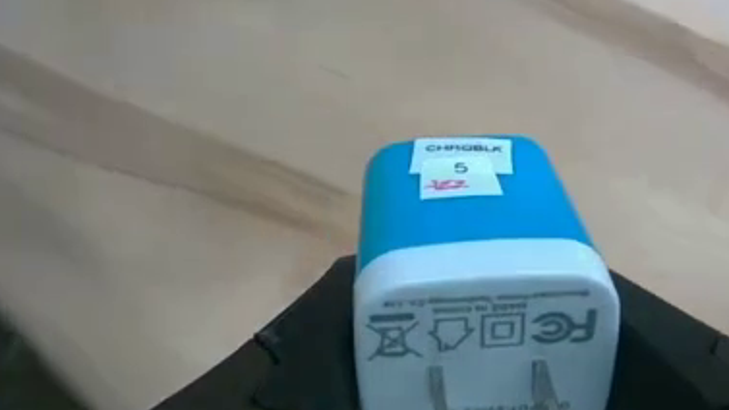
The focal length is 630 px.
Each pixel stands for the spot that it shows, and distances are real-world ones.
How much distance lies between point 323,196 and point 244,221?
0.023 metres

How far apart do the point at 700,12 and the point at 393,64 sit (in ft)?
0.278

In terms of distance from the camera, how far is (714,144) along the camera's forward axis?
16.7 centimetres

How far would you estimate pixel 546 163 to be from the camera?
0.096 meters

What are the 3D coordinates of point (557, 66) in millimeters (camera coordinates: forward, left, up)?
(166, -53, 38)

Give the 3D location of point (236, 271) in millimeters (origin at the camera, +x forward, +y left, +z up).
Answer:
(180, 35, -18)

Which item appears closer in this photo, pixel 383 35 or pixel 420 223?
pixel 420 223

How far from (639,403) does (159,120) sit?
141 millimetres

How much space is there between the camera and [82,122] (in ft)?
0.576

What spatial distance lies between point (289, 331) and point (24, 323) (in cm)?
13.9

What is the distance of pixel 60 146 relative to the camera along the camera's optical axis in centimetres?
17.7

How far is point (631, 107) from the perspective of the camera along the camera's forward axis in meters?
0.167

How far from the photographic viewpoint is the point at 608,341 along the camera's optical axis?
0.077 m

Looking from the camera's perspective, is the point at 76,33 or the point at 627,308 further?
the point at 76,33

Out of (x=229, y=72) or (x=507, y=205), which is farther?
(x=229, y=72)

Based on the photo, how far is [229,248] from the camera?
179mm

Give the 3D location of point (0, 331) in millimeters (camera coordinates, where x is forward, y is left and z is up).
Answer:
(183, 99, -35)

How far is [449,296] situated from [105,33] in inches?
5.40

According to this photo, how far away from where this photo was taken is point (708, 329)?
75mm

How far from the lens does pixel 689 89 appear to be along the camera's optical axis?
16.5 centimetres

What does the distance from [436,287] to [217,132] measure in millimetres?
116
